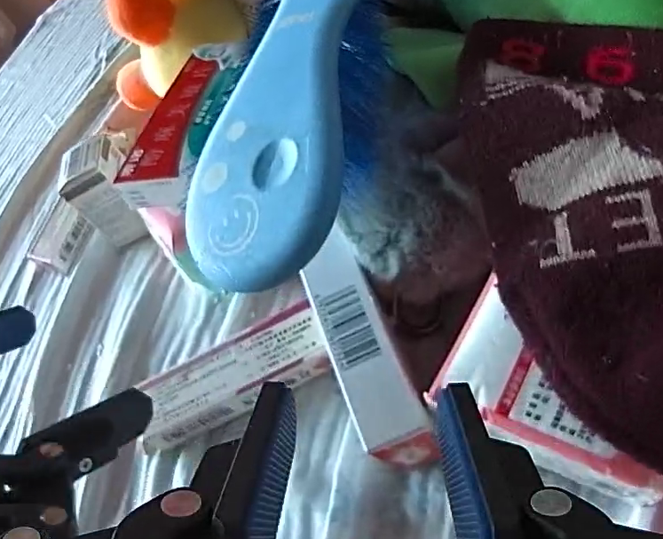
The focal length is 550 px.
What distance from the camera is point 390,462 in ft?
0.62

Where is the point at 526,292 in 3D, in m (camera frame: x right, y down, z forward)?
(0.047, 0.006, 0.127)

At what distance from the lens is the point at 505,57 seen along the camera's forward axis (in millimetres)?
173

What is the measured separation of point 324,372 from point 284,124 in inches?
4.62

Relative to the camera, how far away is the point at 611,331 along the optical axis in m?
0.11

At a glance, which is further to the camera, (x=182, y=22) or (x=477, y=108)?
(x=182, y=22)

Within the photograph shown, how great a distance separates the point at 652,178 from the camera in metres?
0.11

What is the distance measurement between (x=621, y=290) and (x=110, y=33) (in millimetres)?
515

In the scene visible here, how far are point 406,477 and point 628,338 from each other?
0.12 metres

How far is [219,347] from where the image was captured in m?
0.24

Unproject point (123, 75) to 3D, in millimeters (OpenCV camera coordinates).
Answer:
(-145, -131, 341)

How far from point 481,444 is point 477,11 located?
7.48 inches

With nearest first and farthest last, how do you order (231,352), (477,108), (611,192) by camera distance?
(611,192)
(477,108)
(231,352)

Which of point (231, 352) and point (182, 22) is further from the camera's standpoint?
point (182, 22)

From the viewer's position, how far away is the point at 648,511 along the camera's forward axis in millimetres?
159

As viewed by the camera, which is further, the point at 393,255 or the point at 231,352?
the point at 231,352

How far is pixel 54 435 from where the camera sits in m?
0.15

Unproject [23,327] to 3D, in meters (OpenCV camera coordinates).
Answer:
(-0.135, 0.026, 0.212)

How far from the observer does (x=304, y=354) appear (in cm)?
22.3

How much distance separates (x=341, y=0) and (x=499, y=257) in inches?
4.11

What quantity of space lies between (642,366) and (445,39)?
6.18 inches

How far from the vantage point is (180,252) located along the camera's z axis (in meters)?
0.24

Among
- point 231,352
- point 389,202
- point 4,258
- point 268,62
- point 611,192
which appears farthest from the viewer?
point 4,258
